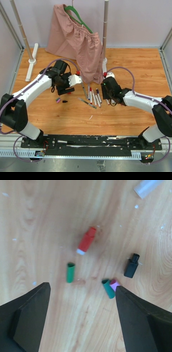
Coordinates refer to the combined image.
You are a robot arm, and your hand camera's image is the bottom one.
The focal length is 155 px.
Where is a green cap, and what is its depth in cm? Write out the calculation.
Pixel: (70, 272)
Endpoints: (69, 283), (71, 262)
Size in pixels = sqrt((71 - 69)**2 + (283 - 262)**2) = 21 px
Actual size ~ 3.3 cm
Depth = focal length * actual size / size in pixels = 155 * 3.3 / 21 = 24.4 cm
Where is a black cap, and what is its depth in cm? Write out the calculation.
Pixel: (131, 266)
Endpoints: (128, 277), (136, 253)
Size in pixels = sqrt((136 - 128)**2 + (277 - 253)**2) = 25 px
Actual size ~ 3.5 cm
Depth = focal length * actual size / size in pixels = 155 * 3.5 / 25 = 21.7 cm
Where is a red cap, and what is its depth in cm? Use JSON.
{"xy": [86, 240], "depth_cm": 20.3}
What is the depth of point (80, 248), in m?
0.210
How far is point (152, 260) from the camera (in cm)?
20.7
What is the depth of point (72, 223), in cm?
20.9
